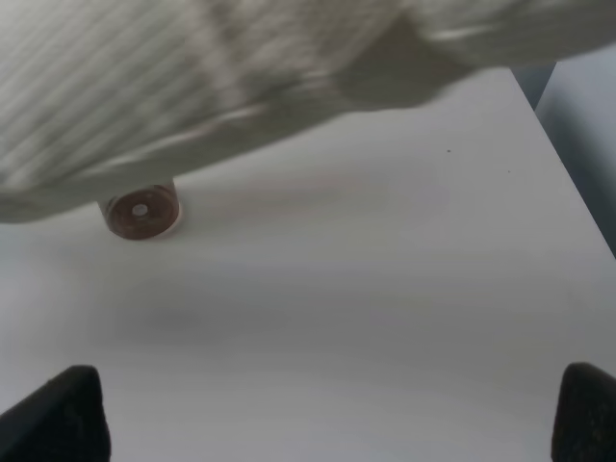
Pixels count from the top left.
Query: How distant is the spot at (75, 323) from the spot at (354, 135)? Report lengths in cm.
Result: 30.0 cm
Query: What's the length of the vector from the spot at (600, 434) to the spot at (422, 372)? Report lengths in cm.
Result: 29.9 cm
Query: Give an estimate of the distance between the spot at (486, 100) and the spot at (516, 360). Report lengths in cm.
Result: 30.1 cm
